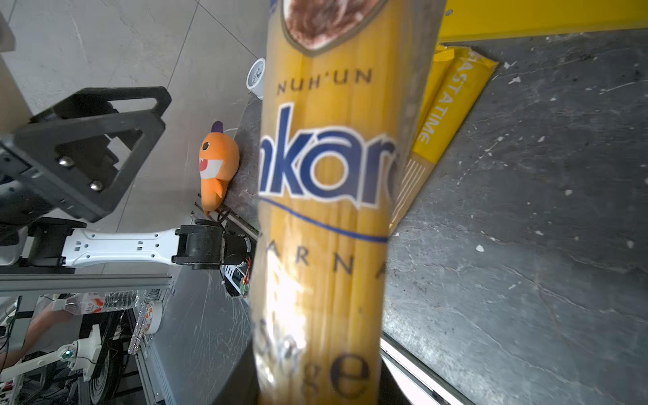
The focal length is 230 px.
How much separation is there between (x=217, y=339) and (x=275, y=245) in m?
0.586

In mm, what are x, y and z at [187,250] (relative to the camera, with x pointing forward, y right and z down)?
(413, -223, 81)

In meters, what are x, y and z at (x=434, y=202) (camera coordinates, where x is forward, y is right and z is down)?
(0.313, 0.171, 0.000)

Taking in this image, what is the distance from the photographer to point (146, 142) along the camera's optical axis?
6.82 inches

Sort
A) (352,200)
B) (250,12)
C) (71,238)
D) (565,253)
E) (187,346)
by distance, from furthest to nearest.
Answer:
(250,12) → (187,346) → (71,238) → (565,253) → (352,200)

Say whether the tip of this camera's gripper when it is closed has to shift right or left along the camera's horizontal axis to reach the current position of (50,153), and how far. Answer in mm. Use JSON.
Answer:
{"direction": "left", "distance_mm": 165}

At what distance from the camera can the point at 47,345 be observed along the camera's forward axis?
38.21 inches

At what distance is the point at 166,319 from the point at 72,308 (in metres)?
0.355

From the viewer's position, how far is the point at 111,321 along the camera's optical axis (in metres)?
0.971

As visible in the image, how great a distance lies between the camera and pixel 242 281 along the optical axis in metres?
0.516

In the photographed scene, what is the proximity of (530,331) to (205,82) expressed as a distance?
81.4 cm

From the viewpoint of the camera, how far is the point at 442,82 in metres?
0.304

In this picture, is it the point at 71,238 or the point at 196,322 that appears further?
the point at 196,322

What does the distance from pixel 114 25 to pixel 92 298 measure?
786mm

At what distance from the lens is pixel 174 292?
693 millimetres

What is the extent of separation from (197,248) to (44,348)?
3.918ft

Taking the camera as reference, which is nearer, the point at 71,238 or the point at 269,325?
the point at 269,325

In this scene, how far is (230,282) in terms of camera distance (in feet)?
1.796

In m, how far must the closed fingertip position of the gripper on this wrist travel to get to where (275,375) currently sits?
0.038

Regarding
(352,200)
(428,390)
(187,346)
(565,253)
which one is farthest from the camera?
(187,346)

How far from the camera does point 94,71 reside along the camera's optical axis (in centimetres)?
49.9

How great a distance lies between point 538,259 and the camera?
241 mm

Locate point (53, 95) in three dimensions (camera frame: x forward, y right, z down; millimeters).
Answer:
(471, -534, -210)

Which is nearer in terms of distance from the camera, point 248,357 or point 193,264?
point 248,357

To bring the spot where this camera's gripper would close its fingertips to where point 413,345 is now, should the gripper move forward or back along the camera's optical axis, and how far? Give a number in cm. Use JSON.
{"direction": "forward", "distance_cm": 19.9}

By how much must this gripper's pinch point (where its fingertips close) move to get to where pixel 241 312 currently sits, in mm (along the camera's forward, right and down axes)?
(400, -148, 173)

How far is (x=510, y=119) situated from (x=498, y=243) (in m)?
0.143
